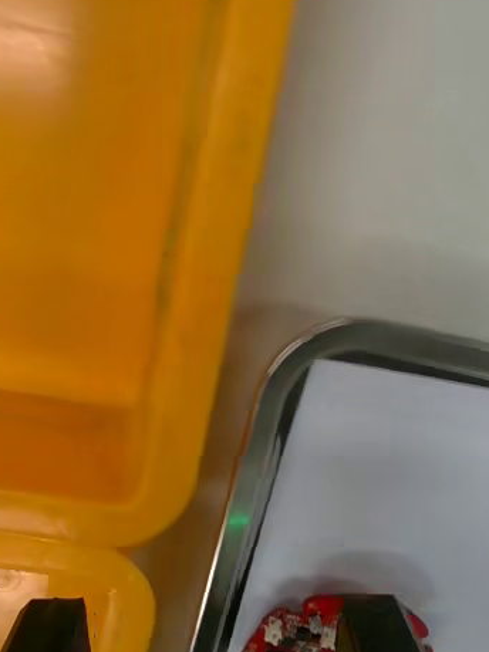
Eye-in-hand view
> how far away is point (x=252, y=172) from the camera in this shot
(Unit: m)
0.151
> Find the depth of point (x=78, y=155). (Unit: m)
0.206
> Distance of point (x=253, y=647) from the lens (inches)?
10.4
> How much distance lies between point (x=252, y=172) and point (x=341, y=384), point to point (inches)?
4.6
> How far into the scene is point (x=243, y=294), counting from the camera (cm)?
22.7
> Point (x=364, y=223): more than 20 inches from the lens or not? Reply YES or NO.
NO
